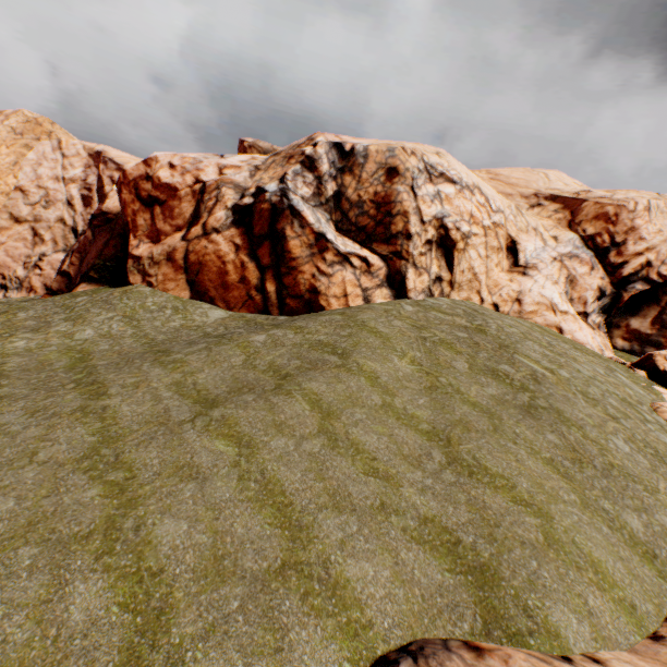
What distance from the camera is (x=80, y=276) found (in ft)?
112

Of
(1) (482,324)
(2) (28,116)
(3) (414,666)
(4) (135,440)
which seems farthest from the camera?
(2) (28,116)

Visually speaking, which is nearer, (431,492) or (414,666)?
(414,666)

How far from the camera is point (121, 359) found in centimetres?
1684

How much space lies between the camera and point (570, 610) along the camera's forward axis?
7.34m

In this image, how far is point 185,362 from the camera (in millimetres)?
15885

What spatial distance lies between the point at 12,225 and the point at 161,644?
65.6 m

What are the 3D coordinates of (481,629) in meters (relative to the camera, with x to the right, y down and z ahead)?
(2.96, 5.92, 6.92)

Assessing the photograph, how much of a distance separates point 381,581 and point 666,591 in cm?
825

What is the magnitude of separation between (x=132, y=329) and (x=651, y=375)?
35990mm

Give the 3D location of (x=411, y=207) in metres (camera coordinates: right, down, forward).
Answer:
(5.49, -8.87, 24.73)

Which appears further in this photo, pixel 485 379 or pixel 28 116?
pixel 28 116

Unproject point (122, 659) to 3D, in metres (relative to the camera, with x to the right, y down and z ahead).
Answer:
(-3.41, 5.27, 5.56)

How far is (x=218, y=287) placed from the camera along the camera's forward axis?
2575cm

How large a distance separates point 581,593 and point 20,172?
74131 mm

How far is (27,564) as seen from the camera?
6779 millimetres

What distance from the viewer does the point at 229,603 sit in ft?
21.3

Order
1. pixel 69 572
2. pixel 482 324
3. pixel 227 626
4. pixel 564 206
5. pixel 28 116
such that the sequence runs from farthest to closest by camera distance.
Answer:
pixel 28 116, pixel 564 206, pixel 482 324, pixel 69 572, pixel 227 626

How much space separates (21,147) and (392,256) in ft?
204

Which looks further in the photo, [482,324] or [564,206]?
[564,206]

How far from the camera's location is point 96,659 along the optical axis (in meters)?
5.52

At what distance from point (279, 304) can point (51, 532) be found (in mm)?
18511

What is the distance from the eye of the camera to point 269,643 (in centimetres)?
590
